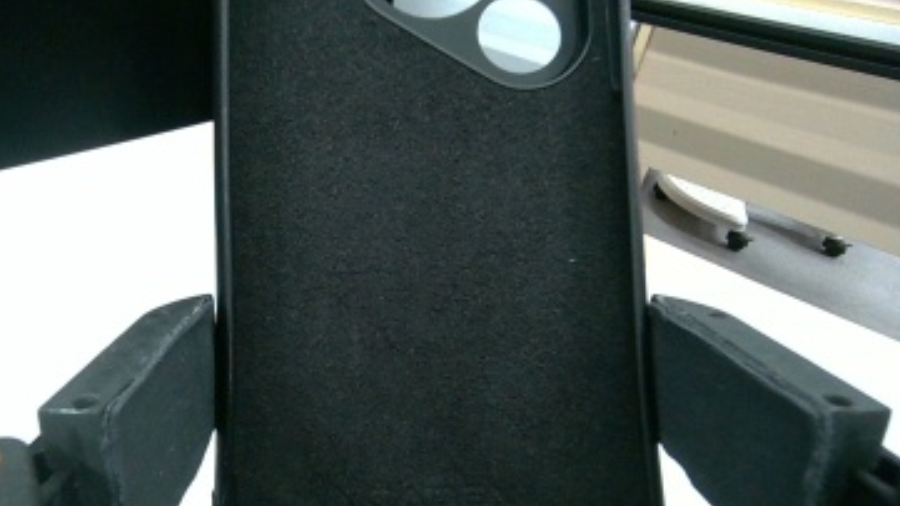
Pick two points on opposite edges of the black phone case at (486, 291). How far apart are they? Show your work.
Real span ≈ 7.2 cm
Edge pixels: (220, 291), (641, 291)
Apparent span = 641 − 220 = 421 px
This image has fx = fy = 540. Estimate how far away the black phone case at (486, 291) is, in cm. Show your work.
Distance = focal length × real span ÷ apparent span = 540 × 7.2 ÷ 421 = 9.2 cm
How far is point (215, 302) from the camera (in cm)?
9.1
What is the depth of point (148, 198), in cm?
40.7
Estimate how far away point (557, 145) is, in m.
0.096
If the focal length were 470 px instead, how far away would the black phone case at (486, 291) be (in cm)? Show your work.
Distance = focal length × real span ÷ apparent span = 470 × 7.2 ÷ 421 = 8.0 cm
